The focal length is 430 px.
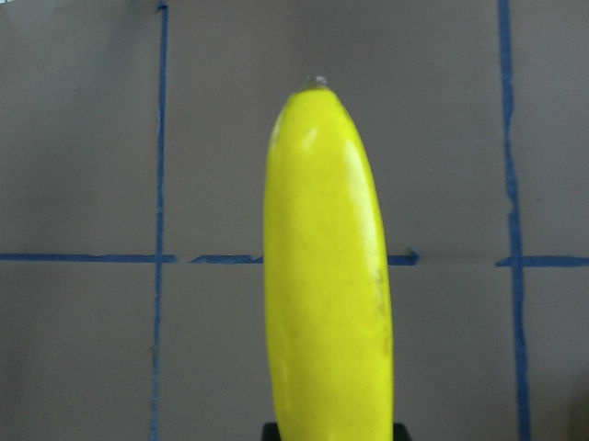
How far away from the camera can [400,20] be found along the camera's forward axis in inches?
17.78

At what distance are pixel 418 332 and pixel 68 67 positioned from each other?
0.588 metres

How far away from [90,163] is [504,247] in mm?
518

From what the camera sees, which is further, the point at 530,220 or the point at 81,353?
the point at 81,353

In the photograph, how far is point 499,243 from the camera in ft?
1.314

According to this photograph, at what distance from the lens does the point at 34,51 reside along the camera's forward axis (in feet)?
2.091

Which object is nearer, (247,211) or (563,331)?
(563,331)

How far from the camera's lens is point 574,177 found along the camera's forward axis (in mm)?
384

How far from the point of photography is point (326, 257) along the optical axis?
0.110 metres

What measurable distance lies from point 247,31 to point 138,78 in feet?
0.535

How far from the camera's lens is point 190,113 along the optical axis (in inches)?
20.90

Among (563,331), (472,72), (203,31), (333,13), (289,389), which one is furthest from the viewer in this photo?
(203,31)

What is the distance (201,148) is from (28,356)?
1.249 feet

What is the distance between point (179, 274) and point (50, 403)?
264mm

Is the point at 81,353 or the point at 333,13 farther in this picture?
the point at 81,353

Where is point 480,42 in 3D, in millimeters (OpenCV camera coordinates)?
(184, -176, 422)

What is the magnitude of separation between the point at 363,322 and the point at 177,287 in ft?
1.442

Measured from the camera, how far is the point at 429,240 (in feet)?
1.383

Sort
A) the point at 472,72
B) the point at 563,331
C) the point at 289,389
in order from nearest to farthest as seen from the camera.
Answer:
the point at 289,389
the point at 563,331
the point at 472,72

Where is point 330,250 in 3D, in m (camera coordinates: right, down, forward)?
(0.009, 0.008, 0.110)

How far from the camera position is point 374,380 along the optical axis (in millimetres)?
109

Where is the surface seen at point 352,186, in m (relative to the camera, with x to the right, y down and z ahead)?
(0.015, -0.009, 0.114)

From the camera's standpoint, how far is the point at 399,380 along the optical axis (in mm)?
419
